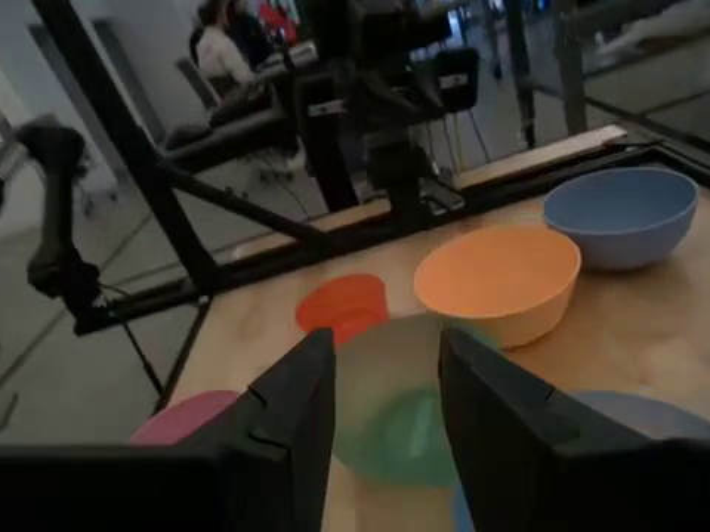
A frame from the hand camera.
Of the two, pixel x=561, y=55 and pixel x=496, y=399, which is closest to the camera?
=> pixel x=496, y=399
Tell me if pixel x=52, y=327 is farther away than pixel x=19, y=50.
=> no
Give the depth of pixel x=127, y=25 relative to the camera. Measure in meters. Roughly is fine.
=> 4.5
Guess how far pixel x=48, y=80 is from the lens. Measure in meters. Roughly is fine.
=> 4.7
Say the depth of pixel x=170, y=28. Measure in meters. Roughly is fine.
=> 4.6
